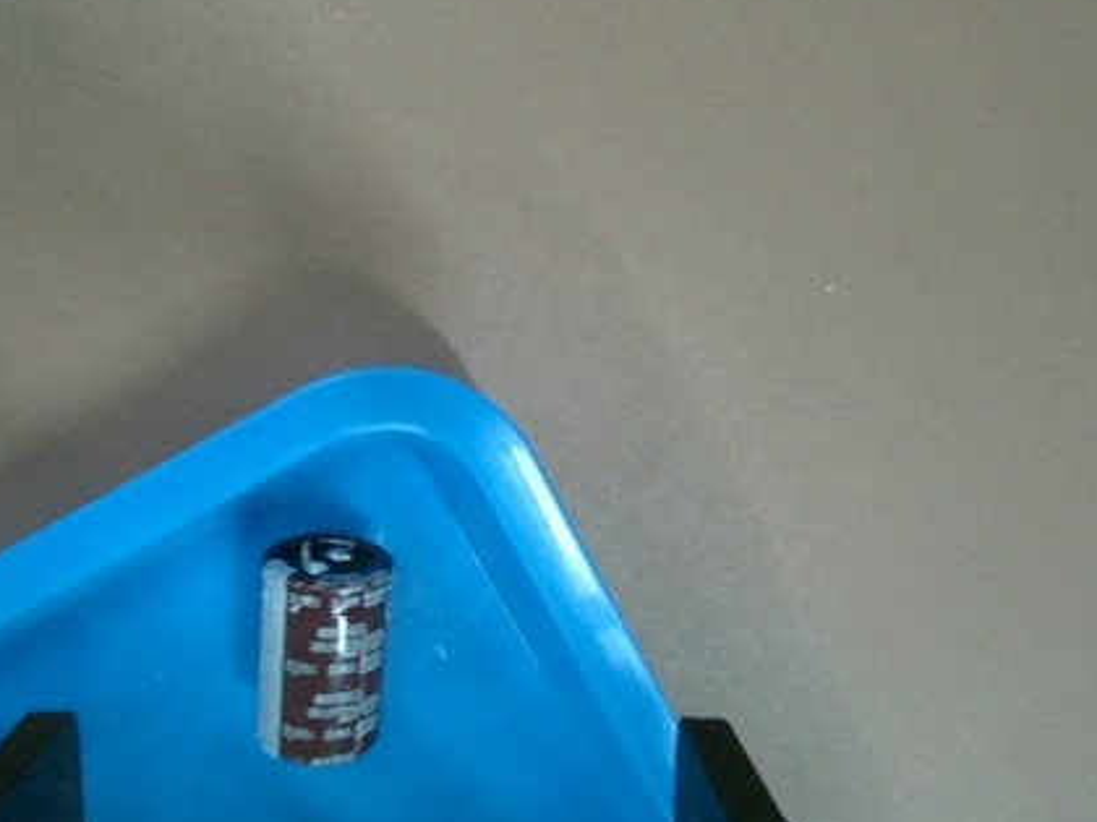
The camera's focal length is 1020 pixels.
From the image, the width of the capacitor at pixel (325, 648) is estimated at 1.1 inches.
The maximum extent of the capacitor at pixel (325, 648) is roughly 2.0 inches.
